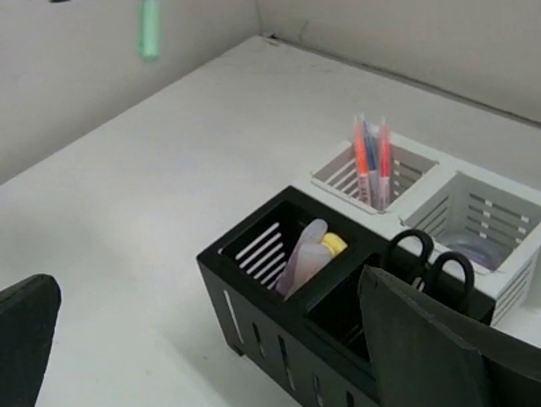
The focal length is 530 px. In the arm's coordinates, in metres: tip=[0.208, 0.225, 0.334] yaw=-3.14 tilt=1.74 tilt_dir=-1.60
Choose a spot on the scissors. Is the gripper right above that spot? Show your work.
Scissors: pixel (424, 276)
Where the gripper would land: below the picture
Error right in the picture ≈ 0.104 m
Error up in the picture ≈ 0.137 m
Picture right, in the arm's axes = (cos(yaw), sin(yaw)) = (cos(-3.14), sin(-3.14)) = (-1.000, -0.002)
Picture up, in the arm's axes = (-sin(yaw), cos(yaw)) = (0.002, -1.000)
Move = error right × picture right + error up × picture up = 0.104 × (-1.000, -0.002) + 0.137 × (0.002, -1.000) = (-0.104, -0.137) m
Goal = tip + move = (0.208, 0.225) + (-0.104, -0.137) = (0.104, 0.088) m
Length of the move = √((-0.104)² + (-0.137)²) = 0.172 m
Lined up (within 0.02 m)? 0.172 ≥ 0.02, so no
